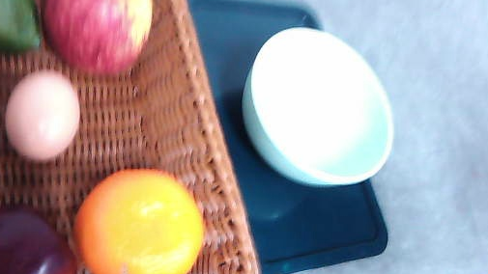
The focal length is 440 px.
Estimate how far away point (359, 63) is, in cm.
39.8
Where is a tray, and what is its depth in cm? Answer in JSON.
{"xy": [307, 228], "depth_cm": 38.8}
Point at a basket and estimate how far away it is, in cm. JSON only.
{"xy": [149, 117], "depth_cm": 33.6}
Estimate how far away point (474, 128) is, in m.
0.543
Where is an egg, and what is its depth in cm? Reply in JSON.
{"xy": [42, 117], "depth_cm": 26.6}
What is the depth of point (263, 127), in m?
0.328
